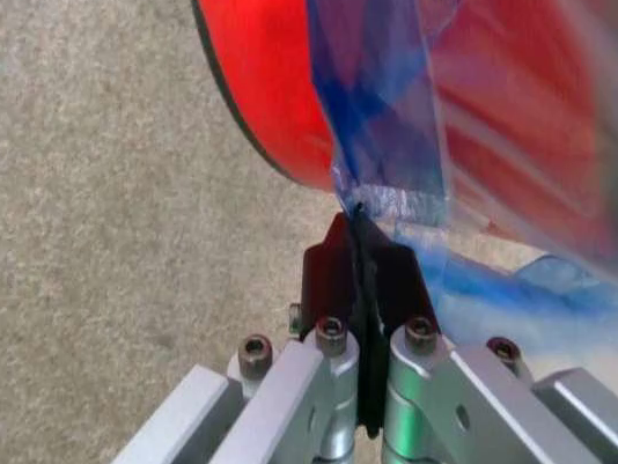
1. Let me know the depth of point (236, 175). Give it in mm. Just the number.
349
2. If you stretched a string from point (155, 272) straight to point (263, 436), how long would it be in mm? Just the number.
266
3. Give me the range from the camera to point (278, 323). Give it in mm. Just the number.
350
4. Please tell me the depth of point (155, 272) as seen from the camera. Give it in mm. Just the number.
302
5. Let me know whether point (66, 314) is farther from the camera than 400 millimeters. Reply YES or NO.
NO
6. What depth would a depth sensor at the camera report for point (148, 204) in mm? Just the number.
307
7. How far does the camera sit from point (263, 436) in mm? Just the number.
62
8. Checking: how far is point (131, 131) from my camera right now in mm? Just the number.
308
